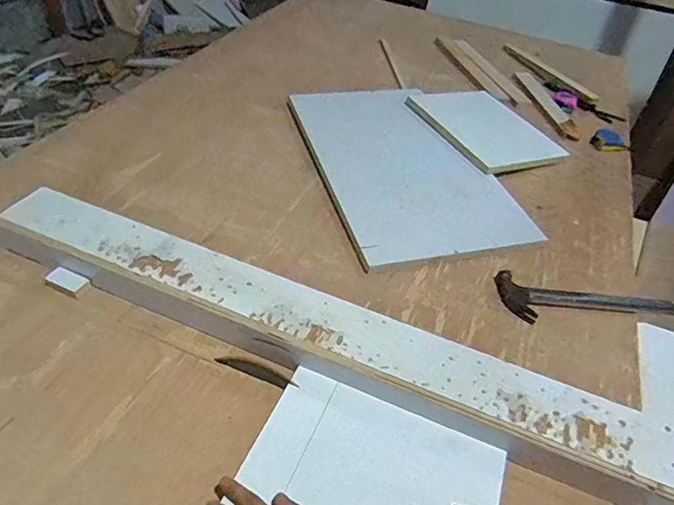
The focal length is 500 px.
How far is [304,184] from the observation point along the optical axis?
1021 millimetres

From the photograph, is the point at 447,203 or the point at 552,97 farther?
the point at 552,97

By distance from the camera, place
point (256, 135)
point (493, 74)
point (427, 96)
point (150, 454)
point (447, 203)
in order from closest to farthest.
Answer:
1. point (150, 454)
2. point (447, 203)
3. point (256, 135)
4. point (427, 96)
5. point (493, 74)

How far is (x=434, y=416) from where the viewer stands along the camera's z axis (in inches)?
25.84

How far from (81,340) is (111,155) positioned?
0.45 m

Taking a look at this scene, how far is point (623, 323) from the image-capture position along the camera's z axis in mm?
827

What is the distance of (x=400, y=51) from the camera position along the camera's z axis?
4.998 ft

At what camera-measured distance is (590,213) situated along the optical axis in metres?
1.03

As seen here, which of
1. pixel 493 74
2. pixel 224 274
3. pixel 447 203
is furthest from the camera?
pixel 493 74

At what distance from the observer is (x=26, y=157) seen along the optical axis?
1003 millimetres

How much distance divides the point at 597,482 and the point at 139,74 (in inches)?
101.75

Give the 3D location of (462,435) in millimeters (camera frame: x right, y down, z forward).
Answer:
(161, 235, 641)

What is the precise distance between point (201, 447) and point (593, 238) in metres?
0.82

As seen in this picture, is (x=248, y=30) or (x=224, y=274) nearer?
(x=224, y=274)

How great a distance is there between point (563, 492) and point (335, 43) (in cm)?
138.4

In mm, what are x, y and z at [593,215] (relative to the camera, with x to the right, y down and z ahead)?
(528, -76, 1028)

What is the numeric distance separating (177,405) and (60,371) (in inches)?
6.63

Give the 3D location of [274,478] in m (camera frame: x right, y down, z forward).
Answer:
(-0.072, 0.259, 0.571)

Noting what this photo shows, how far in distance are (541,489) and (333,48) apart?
53.46 inches

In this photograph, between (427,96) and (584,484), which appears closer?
(584,484)

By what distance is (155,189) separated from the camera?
3.199 ft

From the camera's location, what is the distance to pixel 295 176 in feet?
3.41

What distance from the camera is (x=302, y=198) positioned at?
0.99m
